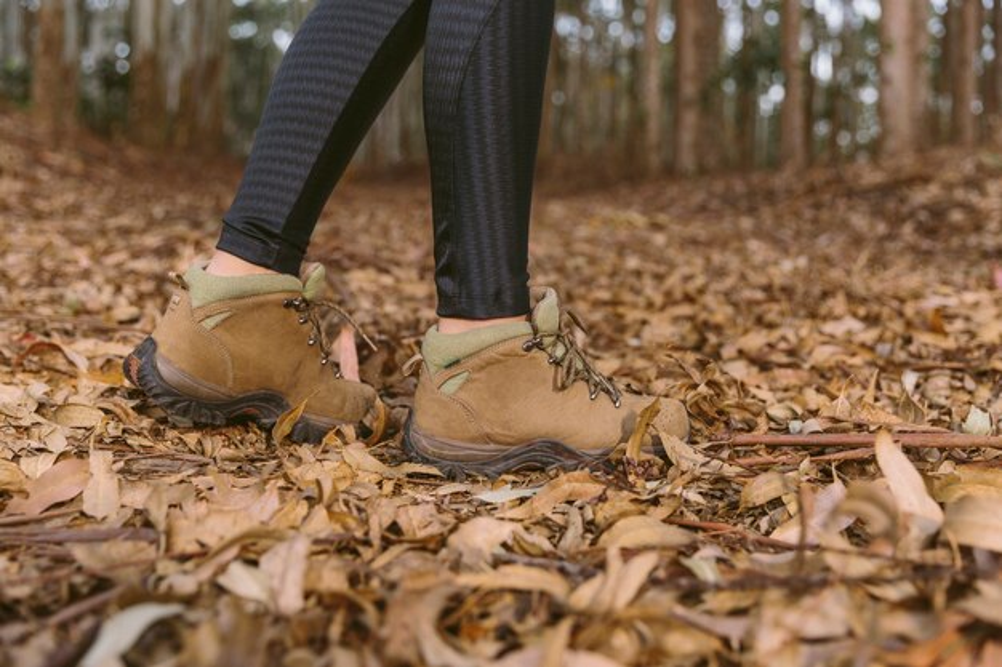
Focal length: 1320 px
Input: Is it more than 1 meter from the camera to point (613, 464)?
A. No
B. Yes
Output: B
Input: So how far away from us is the rubber outsole at (500, 459) in this picture?
A. 1.30 meters
B. 0.61 meters
C. 1.91 meters
D. 0.89 meters
Output: A
Input: Between the boot shoelace at (572, 360) and the brown hiking boot at (522, 400), how far is it?
A. 0.04 meters
B. 0.07 meters
Output: B
Input: The boot shoelace at (572, 360) is how far from the camera?
A. 0.63 meters
B. 0.30 meters
C. 1.33 meters
Output: C
Input: Quick one: depth of the brown hiking boot at (522, 400)?
A. 0.60 meters
B. 0.27 meters
C. 2.87 meters
D. 1.31 meters
Output: D
Input: Is the separation between the legging cuff at (485, 306) and the camera under 0.8 meters?
A. Yes
B. No
Output: B
Input: How big is the depth gap between point (301, 58) and point (625, 536)?
A. 0.22 meters
B. 0.05 meters
C. 0.45 meters
D. 0.11 meters
Output: A
